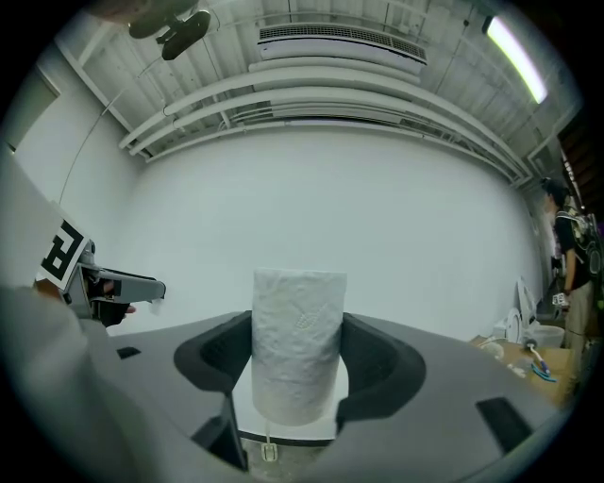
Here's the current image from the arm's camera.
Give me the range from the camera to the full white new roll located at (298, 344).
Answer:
About 89 millimeters.
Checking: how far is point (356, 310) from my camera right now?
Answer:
About 671 millimeters.
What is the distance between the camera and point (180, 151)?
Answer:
About 1121 millimeters.
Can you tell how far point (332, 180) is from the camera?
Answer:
About 893 millimeters.
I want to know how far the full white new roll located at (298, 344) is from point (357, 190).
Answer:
About 947 millimeters.
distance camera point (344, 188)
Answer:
About 873 millimeters.
